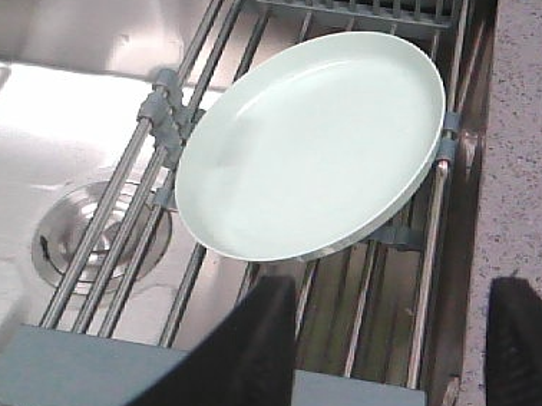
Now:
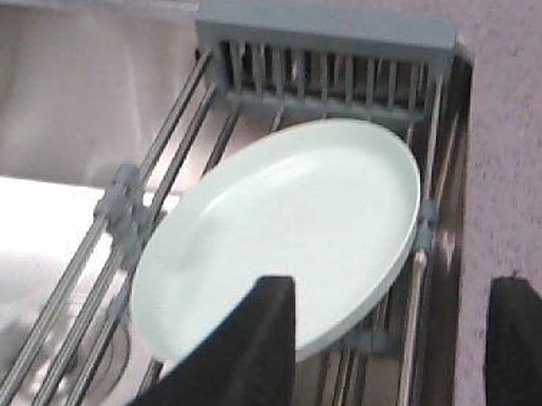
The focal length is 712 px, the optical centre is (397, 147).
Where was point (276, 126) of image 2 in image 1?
[304, 30]
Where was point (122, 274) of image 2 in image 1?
[165, 171]
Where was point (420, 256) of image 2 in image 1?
[443, 165]
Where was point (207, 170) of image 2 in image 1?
[239, 72]
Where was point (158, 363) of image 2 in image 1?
[202, 248]
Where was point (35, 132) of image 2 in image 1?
[71, 29]
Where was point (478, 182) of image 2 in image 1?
[500, 97]
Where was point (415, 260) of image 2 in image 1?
[437, 168]
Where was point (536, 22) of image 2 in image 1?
out of view
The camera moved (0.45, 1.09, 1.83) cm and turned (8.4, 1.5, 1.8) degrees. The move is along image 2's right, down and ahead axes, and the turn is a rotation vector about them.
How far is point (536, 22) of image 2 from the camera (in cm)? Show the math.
In image 1: out of view, so can't triangulate
Depth ~ 54.1 cm
